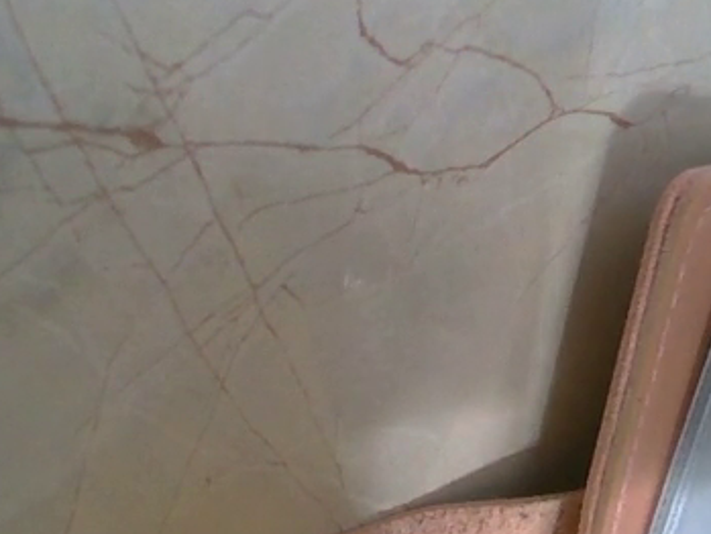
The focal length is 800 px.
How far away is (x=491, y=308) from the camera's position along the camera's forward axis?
85 mm

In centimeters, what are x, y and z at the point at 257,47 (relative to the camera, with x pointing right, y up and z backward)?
(-0.7, 1.6, -6.0)

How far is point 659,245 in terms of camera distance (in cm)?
8.5

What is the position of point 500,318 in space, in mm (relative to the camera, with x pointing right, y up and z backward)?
(16, -6, -87)

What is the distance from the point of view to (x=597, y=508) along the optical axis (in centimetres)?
9.7

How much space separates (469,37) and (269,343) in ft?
0.10

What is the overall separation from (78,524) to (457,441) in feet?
0.14

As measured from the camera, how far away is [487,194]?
0.08m

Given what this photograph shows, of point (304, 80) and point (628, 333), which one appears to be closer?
point (304, 80)

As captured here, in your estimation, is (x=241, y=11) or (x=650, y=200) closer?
(x=241, y=11)

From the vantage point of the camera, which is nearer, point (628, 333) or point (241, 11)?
point (241, 11)

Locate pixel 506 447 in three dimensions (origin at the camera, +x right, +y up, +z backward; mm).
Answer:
(19, -22, -97)

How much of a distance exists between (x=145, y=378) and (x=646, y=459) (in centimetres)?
6.2

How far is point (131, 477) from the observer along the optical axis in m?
0.07

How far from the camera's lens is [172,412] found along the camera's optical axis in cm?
6.9

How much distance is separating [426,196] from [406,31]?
0.049ft

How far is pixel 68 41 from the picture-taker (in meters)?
0.05

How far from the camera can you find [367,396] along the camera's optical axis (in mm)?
80

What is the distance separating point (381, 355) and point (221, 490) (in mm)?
20

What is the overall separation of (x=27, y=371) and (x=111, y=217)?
0.01 m

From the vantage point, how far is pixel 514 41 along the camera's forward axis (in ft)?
0.24
